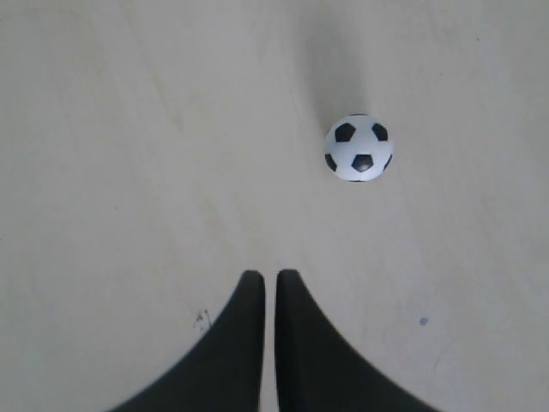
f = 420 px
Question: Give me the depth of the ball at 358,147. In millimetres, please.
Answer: Close to 207 mm.

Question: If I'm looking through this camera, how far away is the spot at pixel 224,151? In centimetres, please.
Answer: It's about 24.2 cm away.

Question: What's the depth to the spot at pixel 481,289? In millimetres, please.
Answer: I'd estimate 242 mm.

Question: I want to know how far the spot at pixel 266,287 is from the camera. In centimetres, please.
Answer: Depth: 10.4 cm.

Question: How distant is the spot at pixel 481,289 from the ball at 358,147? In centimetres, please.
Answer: ~11.5 cm

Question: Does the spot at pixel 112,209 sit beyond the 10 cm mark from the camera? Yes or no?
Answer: yes

